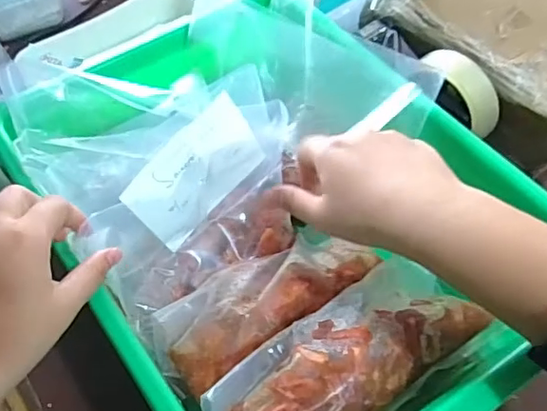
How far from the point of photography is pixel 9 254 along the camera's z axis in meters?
0.272

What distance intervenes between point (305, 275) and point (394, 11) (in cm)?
31.4

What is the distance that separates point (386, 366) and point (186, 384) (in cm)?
13.8

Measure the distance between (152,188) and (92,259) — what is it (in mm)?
75

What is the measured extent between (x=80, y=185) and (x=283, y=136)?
0.167m

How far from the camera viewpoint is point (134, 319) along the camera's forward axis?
0.382m

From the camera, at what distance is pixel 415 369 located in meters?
0.361

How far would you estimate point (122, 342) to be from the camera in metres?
0.316

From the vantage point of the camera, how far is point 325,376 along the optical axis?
0.341 m

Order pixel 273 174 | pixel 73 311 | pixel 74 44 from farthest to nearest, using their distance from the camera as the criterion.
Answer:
pixel 74 44 → pixel 273 174 → pixel 73 311

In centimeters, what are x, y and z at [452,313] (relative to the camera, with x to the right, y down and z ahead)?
(11.8, 7.5, 38.3)

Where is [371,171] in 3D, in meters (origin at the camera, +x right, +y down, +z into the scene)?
(0.056, -0.018, 0.338)

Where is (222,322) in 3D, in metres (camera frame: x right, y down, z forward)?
(-0.038, 0.085, 0.384)

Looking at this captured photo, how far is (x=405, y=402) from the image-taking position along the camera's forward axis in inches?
14.02

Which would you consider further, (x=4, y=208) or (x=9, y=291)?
(x=4, y=208)

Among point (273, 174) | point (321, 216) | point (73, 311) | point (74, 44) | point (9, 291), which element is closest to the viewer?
point (9, 291)

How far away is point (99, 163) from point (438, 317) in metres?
0.271

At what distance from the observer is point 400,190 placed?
324mm

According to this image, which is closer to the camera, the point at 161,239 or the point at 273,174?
the point at 161,239

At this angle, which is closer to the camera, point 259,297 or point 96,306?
point 96,306

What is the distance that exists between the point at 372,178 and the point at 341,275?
0.369ft

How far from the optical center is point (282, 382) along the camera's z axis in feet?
1.113

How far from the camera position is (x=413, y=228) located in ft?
1.036
